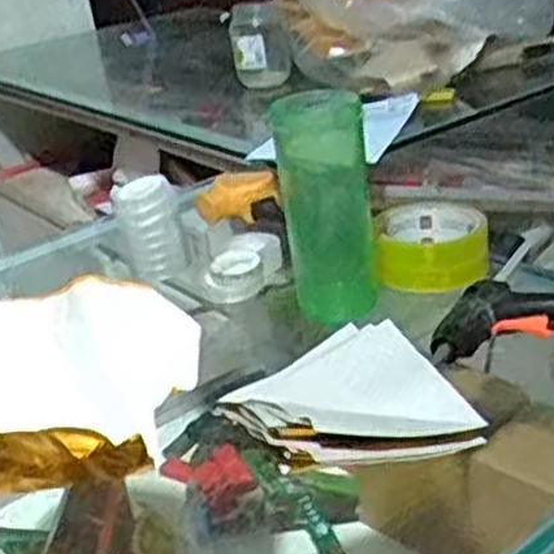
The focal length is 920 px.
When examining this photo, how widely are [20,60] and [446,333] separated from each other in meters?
1.444

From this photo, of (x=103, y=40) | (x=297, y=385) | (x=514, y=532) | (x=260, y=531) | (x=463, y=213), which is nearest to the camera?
(x=297, y=385)

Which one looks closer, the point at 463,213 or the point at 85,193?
the point at 463,213

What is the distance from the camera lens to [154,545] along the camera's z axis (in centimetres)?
76.2

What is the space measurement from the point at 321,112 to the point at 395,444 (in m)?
0.239

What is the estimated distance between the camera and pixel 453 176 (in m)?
1.138

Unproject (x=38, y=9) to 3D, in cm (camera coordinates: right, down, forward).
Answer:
(-45.9, -51.5, 177.9)

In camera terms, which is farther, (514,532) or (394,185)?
(394,185)

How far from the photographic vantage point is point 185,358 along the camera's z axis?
0.560 m

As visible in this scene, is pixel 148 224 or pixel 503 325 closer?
pixel 503 325

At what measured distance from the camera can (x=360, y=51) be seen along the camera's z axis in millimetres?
1153

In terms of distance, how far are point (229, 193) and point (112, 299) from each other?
11.22 inches

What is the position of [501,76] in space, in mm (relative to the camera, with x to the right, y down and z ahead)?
(294, -263, 1201)

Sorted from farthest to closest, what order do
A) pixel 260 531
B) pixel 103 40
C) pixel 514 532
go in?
pixel 103 40 → pixel 260 531 → pixel 514 532

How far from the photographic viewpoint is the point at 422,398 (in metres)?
0.520

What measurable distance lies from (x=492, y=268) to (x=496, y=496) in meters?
0.174

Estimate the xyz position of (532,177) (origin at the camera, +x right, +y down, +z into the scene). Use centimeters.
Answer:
(36.0, -14.0, 129.1)

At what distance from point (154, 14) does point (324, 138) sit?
1193mm

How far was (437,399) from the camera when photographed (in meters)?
0.515

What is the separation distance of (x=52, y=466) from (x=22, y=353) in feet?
0.435

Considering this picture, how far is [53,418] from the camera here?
57.0cm

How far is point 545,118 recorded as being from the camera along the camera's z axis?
1759 mm

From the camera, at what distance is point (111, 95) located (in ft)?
6.338
